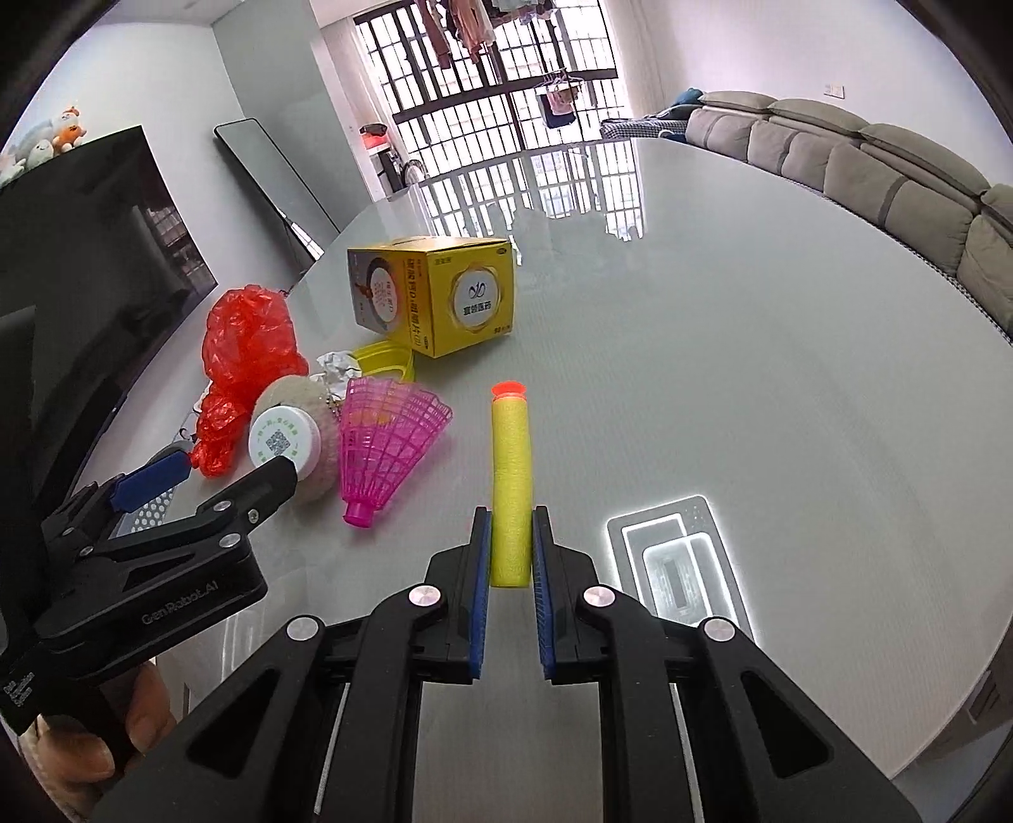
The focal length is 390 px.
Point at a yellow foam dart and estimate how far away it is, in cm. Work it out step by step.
Position in the image: (511, 438)
Endpoints: (493, 484), (532, 484)
Size in pixels = 532 - 493 = 39 px
Real size ≈ 1.3 cm
Distance from the camera = focal length · real size / size in pixels = 390 · 1.3 / 39 = 13.0 cm
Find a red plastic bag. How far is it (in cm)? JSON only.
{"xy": [247, 349], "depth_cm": 23.2}
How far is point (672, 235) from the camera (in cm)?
32.7
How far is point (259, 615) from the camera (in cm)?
16.3
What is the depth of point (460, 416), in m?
0.224
